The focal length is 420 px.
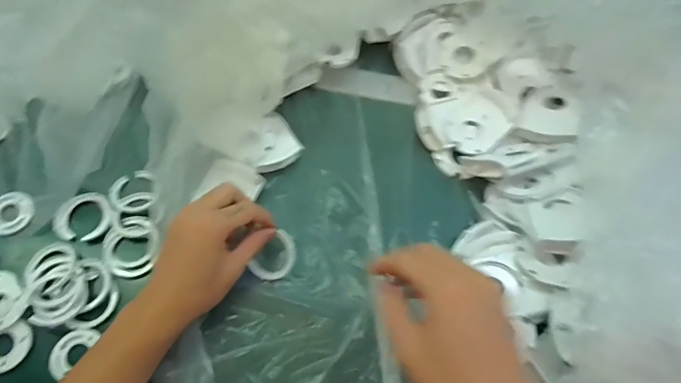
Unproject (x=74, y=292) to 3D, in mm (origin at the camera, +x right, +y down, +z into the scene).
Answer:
(-238, 90, 352)

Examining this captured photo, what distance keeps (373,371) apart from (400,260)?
0.426ft

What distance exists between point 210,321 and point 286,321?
67mm

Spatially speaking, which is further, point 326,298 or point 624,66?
point 624,66

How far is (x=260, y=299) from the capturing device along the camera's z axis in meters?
0.38

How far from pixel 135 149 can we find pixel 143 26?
0.14m

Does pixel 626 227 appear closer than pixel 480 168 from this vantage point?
Yes

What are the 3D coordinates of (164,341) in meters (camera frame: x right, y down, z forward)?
(-0.140, 0.119, 0.318)

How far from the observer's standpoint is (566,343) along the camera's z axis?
349 mm

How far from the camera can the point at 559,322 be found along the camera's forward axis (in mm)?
360

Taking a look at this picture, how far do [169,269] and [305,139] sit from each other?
214 millimetres

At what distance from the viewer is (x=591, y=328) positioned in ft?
1.13

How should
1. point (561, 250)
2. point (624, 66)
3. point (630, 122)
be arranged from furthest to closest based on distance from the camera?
point (624, 66), point (630, 122), point (561, 250)

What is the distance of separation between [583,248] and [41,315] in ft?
1.54

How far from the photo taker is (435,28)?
1.704ft

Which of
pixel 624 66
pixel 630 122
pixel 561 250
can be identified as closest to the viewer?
pixel 561 250

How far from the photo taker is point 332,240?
41.8 cm

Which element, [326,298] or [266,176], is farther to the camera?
[266,176]

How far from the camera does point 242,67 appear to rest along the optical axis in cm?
43.5

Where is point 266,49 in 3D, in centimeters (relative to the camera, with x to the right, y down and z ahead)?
(-8.0, -15.0, 44.6)

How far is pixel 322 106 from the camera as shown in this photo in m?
0.49

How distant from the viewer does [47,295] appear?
34.9cm

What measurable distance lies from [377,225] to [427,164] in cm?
10.4
